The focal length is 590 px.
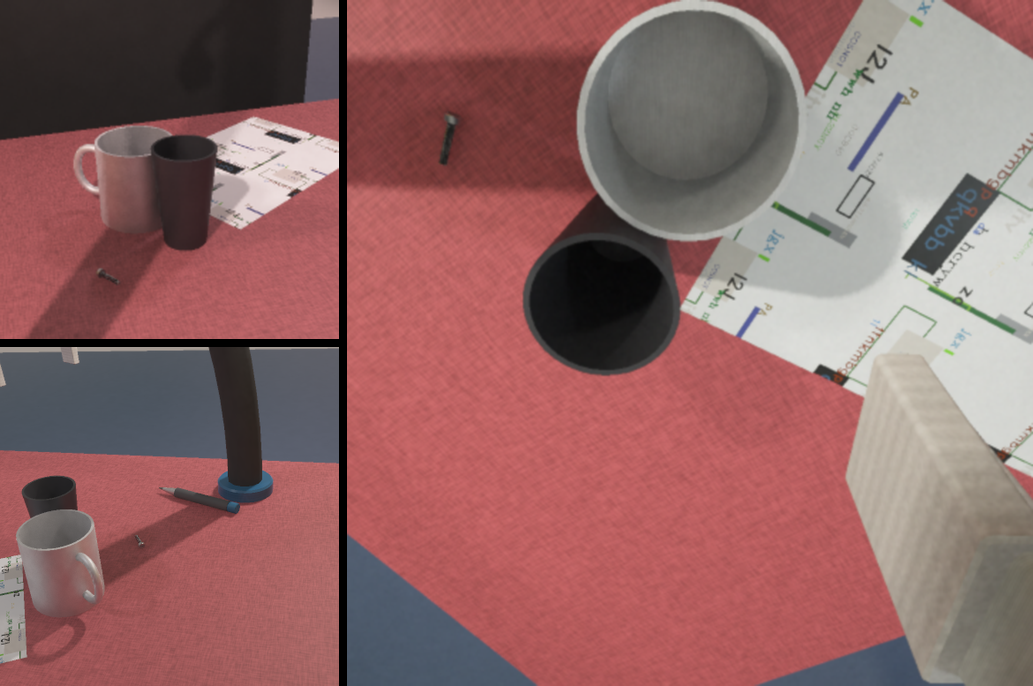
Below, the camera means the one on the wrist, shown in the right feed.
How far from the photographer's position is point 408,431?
0.428 m

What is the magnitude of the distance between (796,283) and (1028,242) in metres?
0.137

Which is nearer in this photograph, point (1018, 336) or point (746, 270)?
point (746, 270)

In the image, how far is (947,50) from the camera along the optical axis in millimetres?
312

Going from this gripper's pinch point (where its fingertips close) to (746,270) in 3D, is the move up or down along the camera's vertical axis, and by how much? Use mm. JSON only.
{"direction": "up", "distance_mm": 55}

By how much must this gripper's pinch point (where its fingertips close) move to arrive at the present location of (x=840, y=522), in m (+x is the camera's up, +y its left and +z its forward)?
(-0.131, -0.135, 0.394)

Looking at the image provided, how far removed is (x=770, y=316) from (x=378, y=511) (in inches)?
13.81

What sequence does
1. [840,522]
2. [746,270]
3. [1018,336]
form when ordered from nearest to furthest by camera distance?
[746,270] → [1018,336] → [840,522]

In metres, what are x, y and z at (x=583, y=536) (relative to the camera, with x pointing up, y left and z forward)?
(-0.160, 0.088, 0.484)

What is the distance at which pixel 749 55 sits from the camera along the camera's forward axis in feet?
1.005

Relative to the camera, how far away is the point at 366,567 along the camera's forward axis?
1646 mm

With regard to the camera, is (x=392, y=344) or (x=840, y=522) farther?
(x=840, y=522)

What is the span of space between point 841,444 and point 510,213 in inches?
11.04

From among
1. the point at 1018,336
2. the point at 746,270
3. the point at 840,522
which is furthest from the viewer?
the point at 840,522

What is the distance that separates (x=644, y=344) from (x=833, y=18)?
0.191m

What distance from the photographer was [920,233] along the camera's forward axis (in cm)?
36.0

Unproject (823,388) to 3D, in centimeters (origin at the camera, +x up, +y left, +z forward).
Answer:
(-3.2, -9.2, 41.5)

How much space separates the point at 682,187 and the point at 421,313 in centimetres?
19.3

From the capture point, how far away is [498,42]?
303mm

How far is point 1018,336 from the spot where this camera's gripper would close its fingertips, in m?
0.386

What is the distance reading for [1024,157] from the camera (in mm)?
340

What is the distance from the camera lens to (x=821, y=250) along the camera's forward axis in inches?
14.34

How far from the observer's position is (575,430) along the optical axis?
1.409 feet

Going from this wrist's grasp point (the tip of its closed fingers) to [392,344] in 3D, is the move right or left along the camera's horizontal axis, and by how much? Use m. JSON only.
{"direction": "left", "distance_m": 0.186}

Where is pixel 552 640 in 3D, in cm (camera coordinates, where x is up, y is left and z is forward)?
(-27.9, 13.0, 55.1)

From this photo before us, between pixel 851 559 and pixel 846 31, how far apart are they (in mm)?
392
